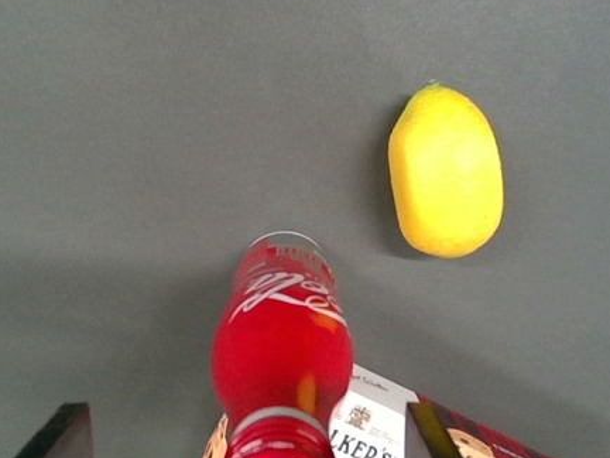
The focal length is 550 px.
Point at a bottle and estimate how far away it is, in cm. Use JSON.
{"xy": [284, 359], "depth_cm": 16.2}
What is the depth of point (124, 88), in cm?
28.1
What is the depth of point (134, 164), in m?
0.289
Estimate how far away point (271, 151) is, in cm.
28.8
